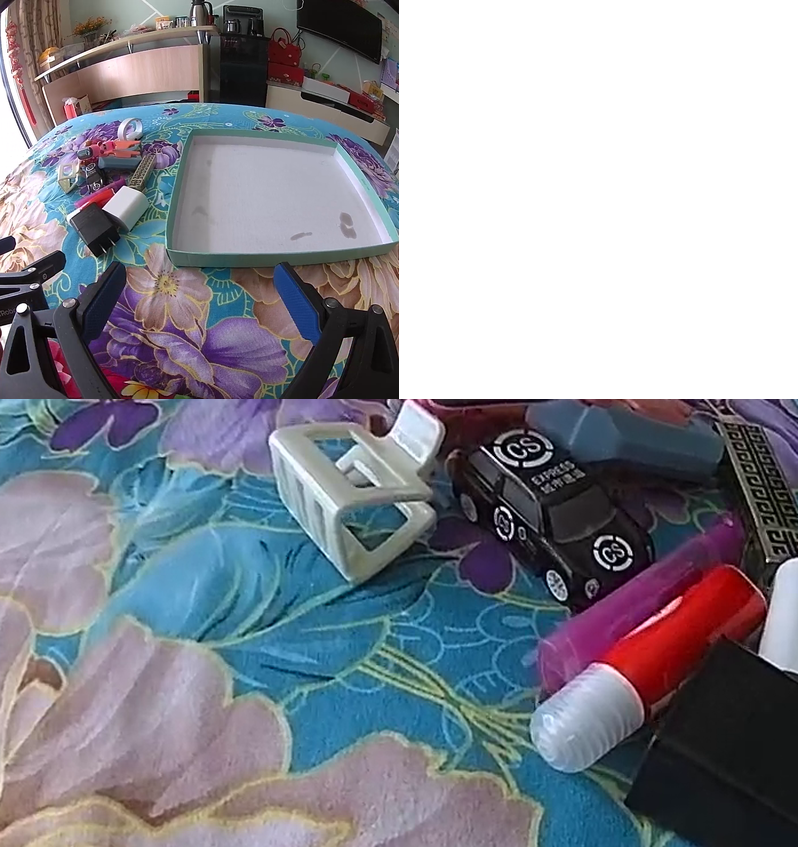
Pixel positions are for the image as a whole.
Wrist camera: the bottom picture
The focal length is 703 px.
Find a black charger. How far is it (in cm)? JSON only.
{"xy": [757, 766], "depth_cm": 14.4}
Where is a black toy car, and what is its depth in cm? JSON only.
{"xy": [561, 516], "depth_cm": 19.7}
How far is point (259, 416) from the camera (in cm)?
26.5
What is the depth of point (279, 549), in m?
0.218
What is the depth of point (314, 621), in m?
0.198
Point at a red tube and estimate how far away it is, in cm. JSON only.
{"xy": [648, 667], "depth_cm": 16.9}
